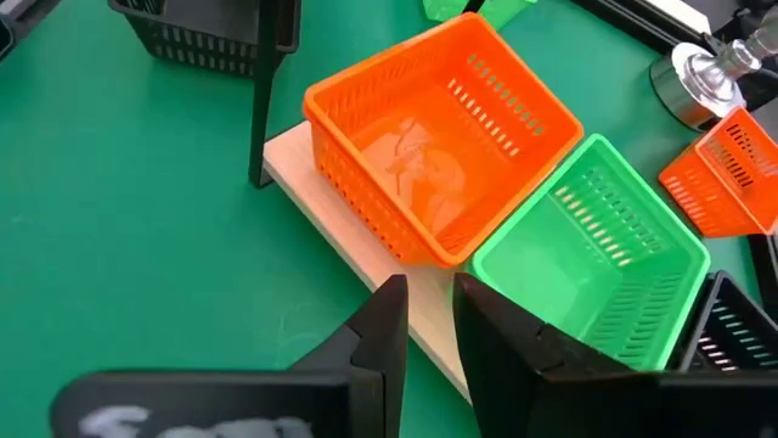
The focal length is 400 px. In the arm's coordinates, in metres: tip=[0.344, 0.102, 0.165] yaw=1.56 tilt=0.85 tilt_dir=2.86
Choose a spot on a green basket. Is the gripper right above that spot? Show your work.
Green basket: at (596, 259)
Spot straight below the gripper: (328, 360)
Error right in the image ≈ 0.179 m
Error up in the image ≈ 0.070 m
Image right, in the arm's axes = (cos(yaw), sin(yaw)) = (cos(1.56), sin(1.56)) = (0.011, 1.000)
Image up, in the arm's axes = (-sin(yaw), cos(yaw)) = (-1.000, 0.011)
Move = error right × image right + error up × image up = 0.179 × (0.011, 1.000) + 0.070 × (-1.000, 0.011) = (-0.068, 0.180) m
Goal = tip + move = (0.344, 0.102) + (-0.068, 0.180) = (0.276, 0.282) m
Length of the move = √((-0.068)² + 0.180²) = 0.192 m
Lined up (within 0.02 m)? 0.192 ≥ 0.02, so no
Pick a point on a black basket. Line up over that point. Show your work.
Black basket: at (727, 342)
Spot straight below the gripper: (328, 360)
Error right in the image ≈ 0.263 m
Error up in the image ≈ 0.015 m
Image right, in the arm's axes = (cos(yaw), sin(yaw)) = (cos(1.56), sin(1.56)) = (0.011, 1.000)
Image up, in the arm's axes = (-sin(yaw), cos(yaw)) = (-1.000, 0.011)
Move = error right × image right + error up × image up = 0.263 × (0.011, 1.000) + 0.015 × (-1.000, 0.011) = (-0.012, 0.263) m
Goal = tip + move = (0.344, 0.102) + (-0.012, 0.263) = (0.332, 0.365) m
Length of the move = √((-0.012)² + 0.263²) = 0.263 m
Already lined up (within 0.02 m)? 0.263 ≥ 0.02, so no
